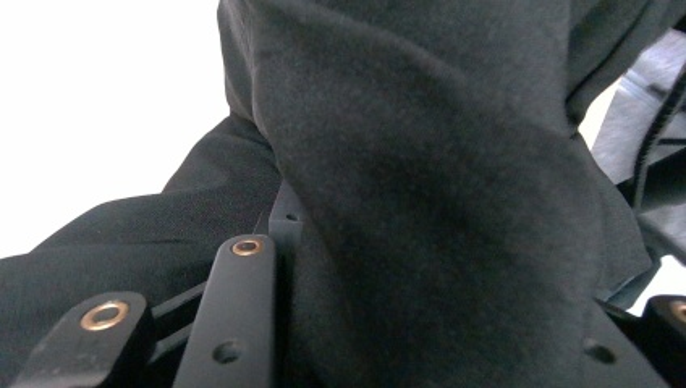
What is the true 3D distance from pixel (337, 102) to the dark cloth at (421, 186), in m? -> ~0.023 m
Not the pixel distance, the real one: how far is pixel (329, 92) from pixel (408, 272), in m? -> Estimated: 0.037 m.
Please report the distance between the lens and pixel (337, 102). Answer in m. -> Around 0.067 m.
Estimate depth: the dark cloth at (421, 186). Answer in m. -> 0.061 m or so.
